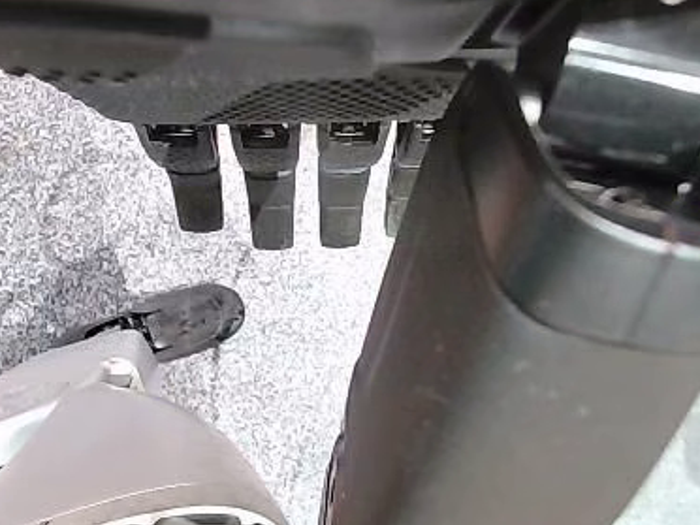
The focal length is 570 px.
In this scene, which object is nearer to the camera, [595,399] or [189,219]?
[595,399]

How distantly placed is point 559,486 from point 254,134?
0.347ft

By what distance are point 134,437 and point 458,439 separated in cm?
14.8

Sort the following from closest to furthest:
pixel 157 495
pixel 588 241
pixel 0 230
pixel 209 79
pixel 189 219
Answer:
pixel 588 241, pixel 209 79, pixel 157 495, pixel 189 219, pixel 0 230

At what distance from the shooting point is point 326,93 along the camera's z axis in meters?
0.090

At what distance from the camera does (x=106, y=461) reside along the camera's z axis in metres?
0.159

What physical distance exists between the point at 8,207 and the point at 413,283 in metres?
0.575

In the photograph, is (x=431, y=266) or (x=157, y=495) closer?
(x=431, y=266)

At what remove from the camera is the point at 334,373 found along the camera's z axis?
23.85 inches

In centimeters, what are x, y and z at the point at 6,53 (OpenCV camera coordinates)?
(-3.5, -2.1, 5.7)

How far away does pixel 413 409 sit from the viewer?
65mm

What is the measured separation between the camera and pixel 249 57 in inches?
2.27

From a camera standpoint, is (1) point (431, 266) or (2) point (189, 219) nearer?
(1) point (431, 266)

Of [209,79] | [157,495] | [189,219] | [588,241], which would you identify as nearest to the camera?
[588,241]

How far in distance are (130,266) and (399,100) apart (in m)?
0.516

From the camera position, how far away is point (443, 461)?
6.5cm

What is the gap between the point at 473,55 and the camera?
63 mm

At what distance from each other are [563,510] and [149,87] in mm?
77

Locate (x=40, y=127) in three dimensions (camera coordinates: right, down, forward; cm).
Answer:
(-30.3, -13.2, 54.4)

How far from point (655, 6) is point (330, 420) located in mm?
580

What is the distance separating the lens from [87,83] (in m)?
0.075

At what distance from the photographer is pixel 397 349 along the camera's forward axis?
0.216ft

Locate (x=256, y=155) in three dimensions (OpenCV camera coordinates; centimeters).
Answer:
(-2.5, -2.9, 15.3)
